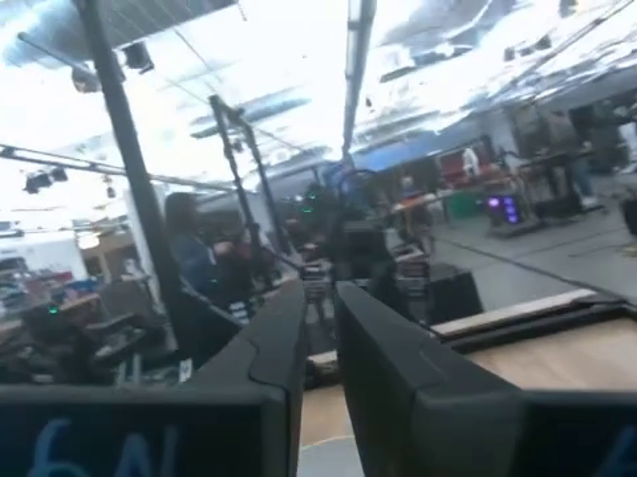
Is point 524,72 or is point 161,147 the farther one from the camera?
Point 524,72.
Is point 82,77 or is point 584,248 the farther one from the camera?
Point 584,248.
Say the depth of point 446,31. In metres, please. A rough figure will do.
Approximately 4.3 meters.
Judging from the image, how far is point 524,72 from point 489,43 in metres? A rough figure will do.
Approximately 0.5 meters.
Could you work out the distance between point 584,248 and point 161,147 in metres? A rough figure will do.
Approximately 4.4 meters.
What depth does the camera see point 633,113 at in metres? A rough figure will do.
Approximately 4.7 meters.
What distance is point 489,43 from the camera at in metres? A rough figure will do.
Approximately 4.7 meters.
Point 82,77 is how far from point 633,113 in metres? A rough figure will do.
Approximately 5.3 meters.
